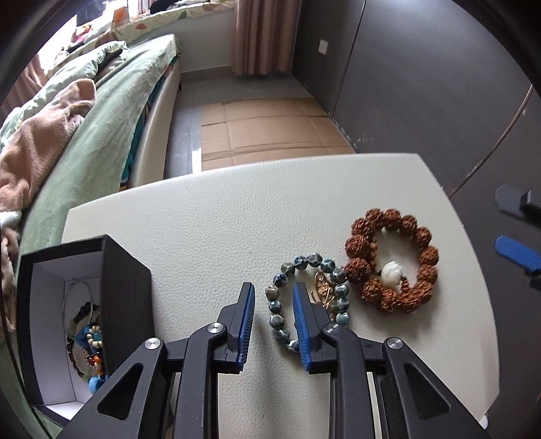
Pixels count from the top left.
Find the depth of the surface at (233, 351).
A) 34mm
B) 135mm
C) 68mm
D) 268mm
C) 68mm
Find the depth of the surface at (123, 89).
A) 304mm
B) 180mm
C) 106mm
A) 304mm
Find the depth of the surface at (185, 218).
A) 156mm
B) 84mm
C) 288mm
A) 156mm
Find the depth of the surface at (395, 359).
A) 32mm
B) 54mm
B) 54mm
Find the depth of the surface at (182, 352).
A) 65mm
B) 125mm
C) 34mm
A) 65mm
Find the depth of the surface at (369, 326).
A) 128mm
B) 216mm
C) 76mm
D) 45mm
A) 128mm
